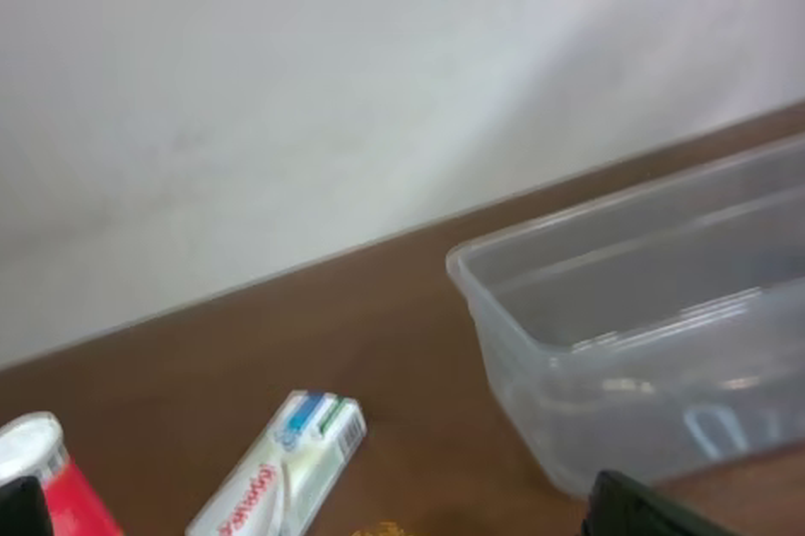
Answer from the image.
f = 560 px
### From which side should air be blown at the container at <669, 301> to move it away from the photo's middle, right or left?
left

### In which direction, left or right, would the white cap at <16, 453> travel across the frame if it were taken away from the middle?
left

